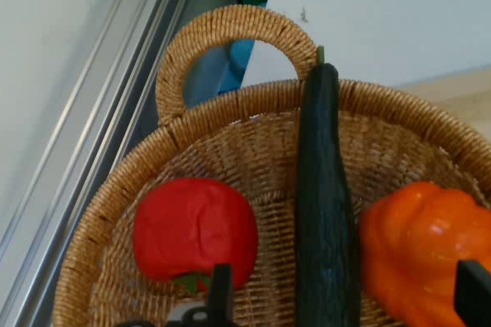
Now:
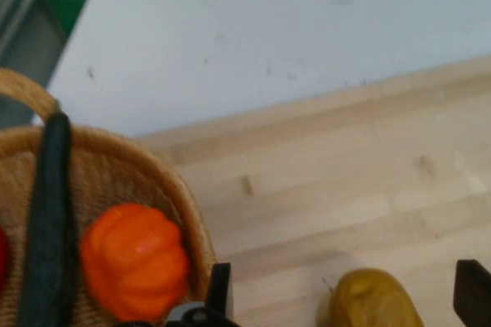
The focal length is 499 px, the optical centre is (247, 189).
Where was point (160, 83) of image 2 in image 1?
[394, 26]
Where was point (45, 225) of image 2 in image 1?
[323, 206]
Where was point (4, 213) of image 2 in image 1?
[237, 184]
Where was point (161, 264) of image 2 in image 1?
[489, 267]
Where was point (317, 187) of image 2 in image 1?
out of view
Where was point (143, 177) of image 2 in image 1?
[421, 146]
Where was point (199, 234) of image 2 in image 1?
out of view
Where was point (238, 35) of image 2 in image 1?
out of view
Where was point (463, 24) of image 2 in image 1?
out of view
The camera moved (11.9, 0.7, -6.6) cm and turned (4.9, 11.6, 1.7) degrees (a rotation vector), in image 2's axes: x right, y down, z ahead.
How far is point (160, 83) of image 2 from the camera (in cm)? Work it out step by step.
Same point in image 1: (394, 26)
Lens distortion: small
Without the rotation = (394, 26) rotated by (-4.9, -11.6, -1.7) degrees = (283, 75)
Shift in x = 283 - 160 = 123 px
Pixels from centre = 283 - 247 = 36 px
Depth = (focal length * move right - pixels from centre * move ahead) / shift = (499 * 11.9 - 36 * (-6.6)) / 123 = (5938.1 - (-237.6)) / 123 = 6175.7 / 123 = 50.2 cm
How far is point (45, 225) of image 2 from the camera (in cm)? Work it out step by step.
Same point in image 1: (323, 206)
Lens distortion: small
Without the rotation = (323, 206) rotated by (-4.9, -11.6, -1.7) degrees = (223, 248)
Shift in x = 223 - 45 = 178 px
Pixels from centre = 223 - 247 = -24 px
Depth = (focal length * move right - pixels from centre * move ahead) / shift = (499 * 11.9 - (-24) * (-6.6)) / 178 = (5938.1 - 158.4) / 178 = 5779.7 / 178 = 32.5 cm
